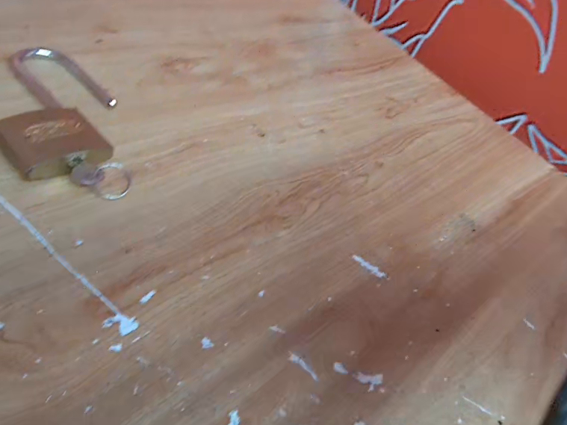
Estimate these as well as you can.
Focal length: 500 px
Prompt: When you look at this picture and think about how far things are from the camera, which would you say is nearer, the surface at [85, 330] or the surface at [113, 20]?
Response: The surface at [85, 330]

Prompt: Pick the nearer of the surface at [406, 234] and the surface at [349, 35].
Response: The surface at [406, 234]

Prompt: For the log: distance between the surface at [85, 330] and the surface at [406, 234]?
Response: 253 millimetres

Prompt: Which one's nearer, the surface at [279, 35] or the surface at [184, 205]?
Response: The surface at [184, 205]

Prompt: Please estimate how far the surface at [349, 35] lies from the surface at [184, 205].
Response: 421 millimetres

Prompt: What's the camera's distance to the surface at [482, 398]?
Response: 321 millimetres

